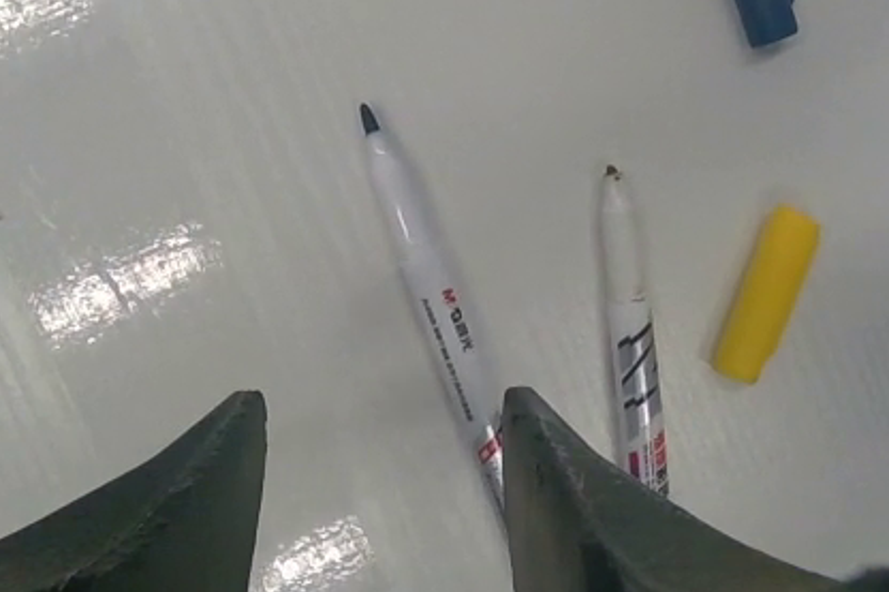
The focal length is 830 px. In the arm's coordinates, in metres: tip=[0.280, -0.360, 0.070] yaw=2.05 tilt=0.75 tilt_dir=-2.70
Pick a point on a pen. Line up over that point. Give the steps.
Pen: pixel (426, 268)
Spot straight below the gripper: (385, 355)
Gap right in the picture ≈ 0.009 m
Gap up in the picture ≈ 0.021 m
Picture right, in the arm's axes = (cos(yaw), sin(yaw)) = (cos(2.05), sin(2.05)) = (-0.461, 0.887)
Picture up, in the arm's axes = (-sin(yaw), cos(yaw)) = (-0.887, -0.461)
Move = gap right * picture right + gap up * picture up = 0.009 * (-0.461, 0.887) + 0.021 * (-0.887, -0.461) = (-0.023, -0.002) m
New position = tip + move = (0.280, -0.360) + (-0.023, -0.002) = (0.257, -0.362) m
Length of the move = sqrt((-0.023)^2 + (-0.002)^2) = 0.023 m
Lined up already (within 0.02 m)? 0.023 >= 0.02, so no
